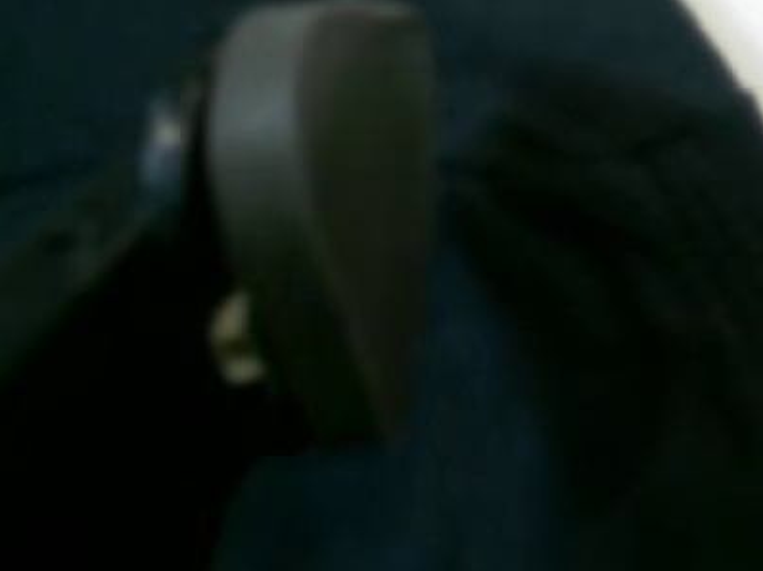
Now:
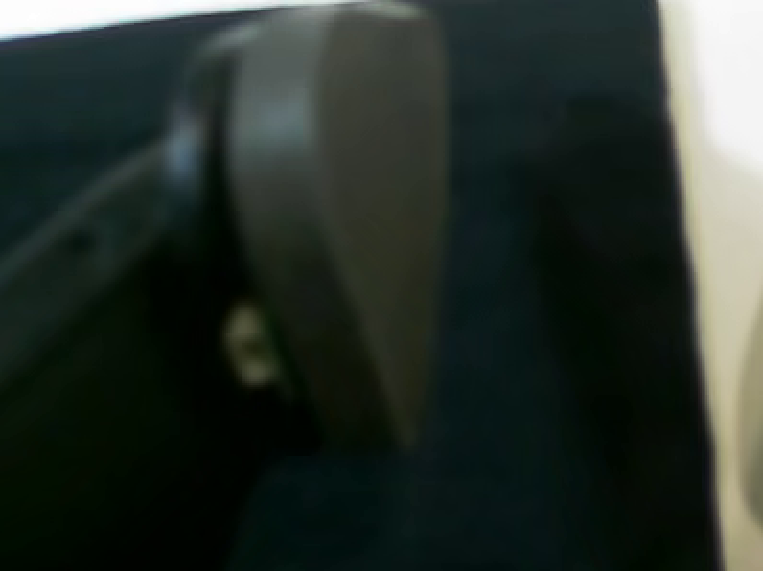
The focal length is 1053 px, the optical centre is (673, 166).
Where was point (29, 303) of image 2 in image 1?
on the gripper
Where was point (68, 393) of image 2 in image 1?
on the gripper
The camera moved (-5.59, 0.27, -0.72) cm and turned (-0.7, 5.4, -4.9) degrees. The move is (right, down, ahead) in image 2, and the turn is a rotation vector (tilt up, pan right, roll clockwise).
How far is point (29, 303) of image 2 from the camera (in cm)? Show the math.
In image 1: it moves with the camera, so can't triangulate
Estimated depth ≈ 7.1 cm
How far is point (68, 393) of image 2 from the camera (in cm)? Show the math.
In image 1: it moves with the camera, so can't triangulate
Estimated depth ≈ 6.8 cm
